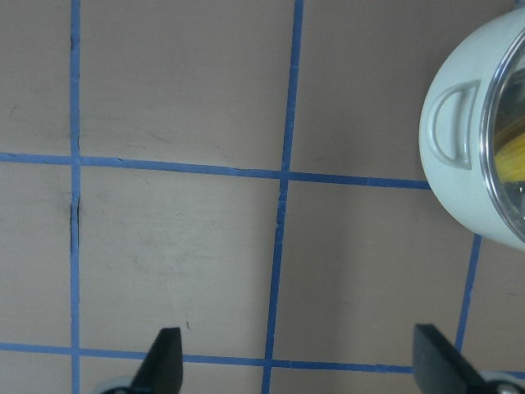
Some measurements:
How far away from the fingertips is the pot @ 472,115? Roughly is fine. 25 cm
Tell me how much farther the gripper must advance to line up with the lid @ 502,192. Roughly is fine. 16 cm
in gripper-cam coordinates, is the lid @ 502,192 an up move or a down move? up
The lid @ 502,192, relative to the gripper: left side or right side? right
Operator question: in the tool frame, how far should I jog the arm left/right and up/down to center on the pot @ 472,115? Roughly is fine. right 16 cm; up 11 cm
